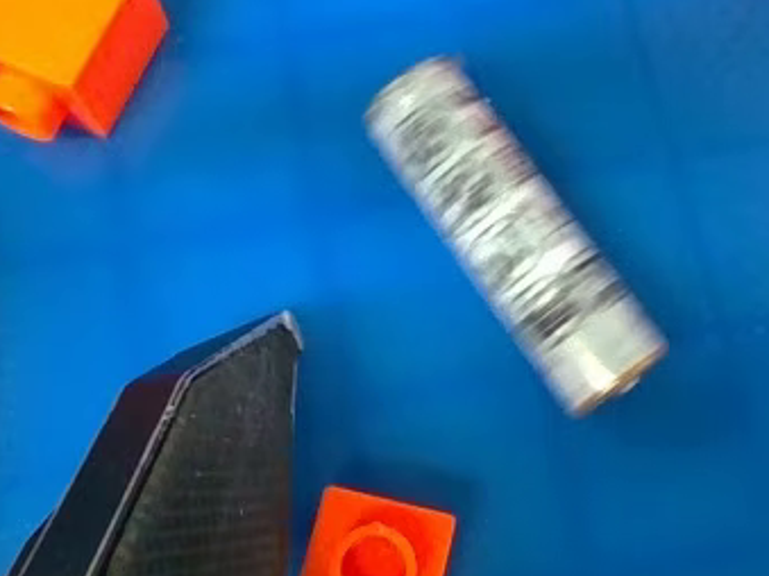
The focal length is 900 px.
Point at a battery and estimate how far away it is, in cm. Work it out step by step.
Position in the image: (511, 234)
Edge pixels: (396, 77), (627, 389)
Size in the image = sqrt((627 - 396)^2 + (389 - 77)^2) = 388 px
Physical size ≈ 5.1 cm
Distance from the camera = focal length * physical size / size in the image = 900 * 5.1 / 388 = 11.8 cm
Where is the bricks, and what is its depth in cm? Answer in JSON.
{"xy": [1, 3], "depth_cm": 11.2}
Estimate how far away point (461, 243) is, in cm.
11.8
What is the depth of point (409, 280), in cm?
12.4
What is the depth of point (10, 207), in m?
0.122
